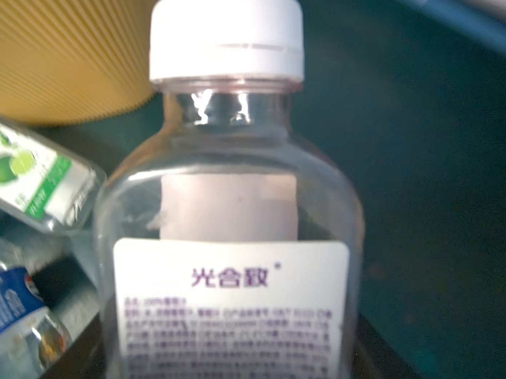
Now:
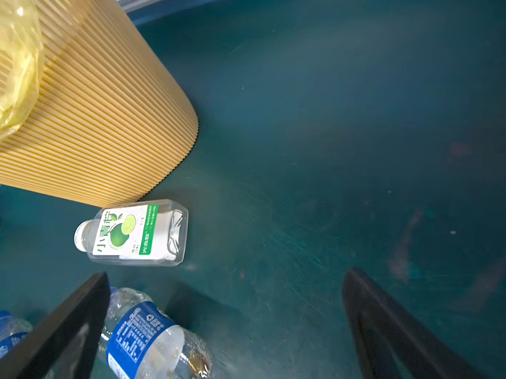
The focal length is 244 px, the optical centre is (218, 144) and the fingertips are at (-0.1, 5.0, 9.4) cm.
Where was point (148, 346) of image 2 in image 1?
out of view
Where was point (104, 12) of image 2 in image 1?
out of view
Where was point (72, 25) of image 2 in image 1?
out of view
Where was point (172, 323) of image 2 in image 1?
[37, 305]
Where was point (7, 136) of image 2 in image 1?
out of view
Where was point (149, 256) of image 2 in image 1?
[37, 220]
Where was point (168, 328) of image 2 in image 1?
[30, 314]
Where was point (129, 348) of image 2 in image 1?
out of view
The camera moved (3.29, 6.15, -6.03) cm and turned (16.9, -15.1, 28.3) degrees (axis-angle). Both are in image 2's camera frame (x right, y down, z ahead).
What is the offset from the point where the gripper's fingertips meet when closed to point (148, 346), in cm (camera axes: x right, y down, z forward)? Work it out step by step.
In image 1: out of view, so can't triangulate
Estimated depth ≈ 20.4 cm
Right of the camera ≈ -5.9 cm
Down from the camera ≈ 15.9 cm
Offset = (right, down, depth) − fingertips = (-5.9, 15.9, 20.4) − (-0.1, 5.0, 9.4) = (-5.8, 10.9, 11.0) cm
Between the fingers? no
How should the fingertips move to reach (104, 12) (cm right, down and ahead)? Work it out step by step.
In image 1: out of view, so can't triangulate
Estimated depth ≈ 22.0 cm
Right of the camera ≈ -10.3 cm
Down from the camera ≈ -11.2 cm
Offset = (right, down, depth) − fingertips = (-10.3, -11.2, 22.0) − (-0.1, 5.0, 9.4) = (-10.2, -16.2, 12.6) cm
Between the fingers? no
